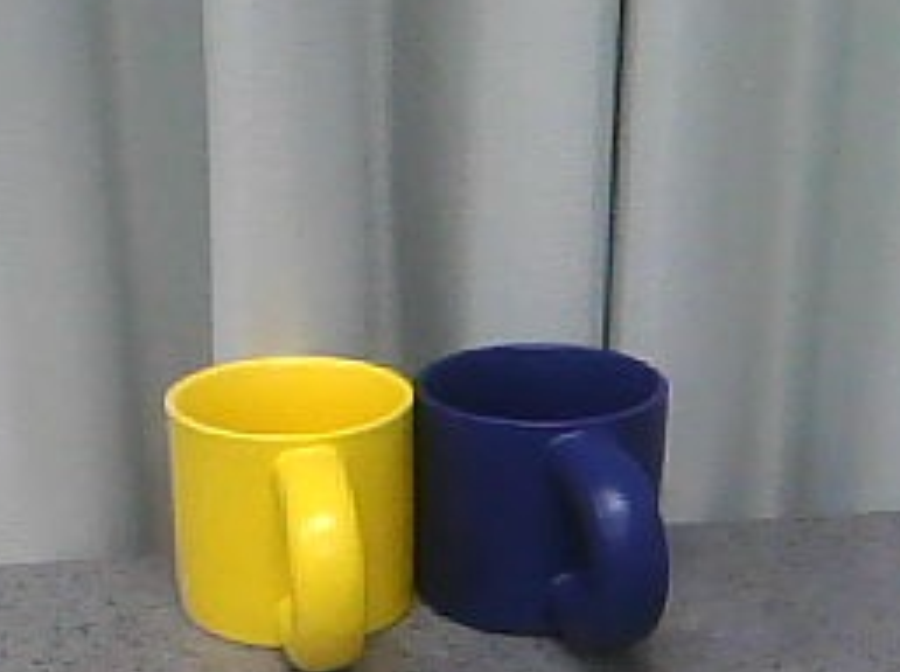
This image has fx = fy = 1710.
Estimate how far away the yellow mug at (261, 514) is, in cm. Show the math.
Real size ≈ 8.3 cm
Opposite edges: (176, 514), (411, 514)
Size in the image = 411 − 176 = 235 px
Depth = focal length × real size ÷ size in the image = 1710 × 8.3 ÷ 235 = 60.4 cm
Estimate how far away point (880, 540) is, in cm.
66.4
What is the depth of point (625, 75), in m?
0.618
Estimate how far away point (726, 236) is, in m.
0.645
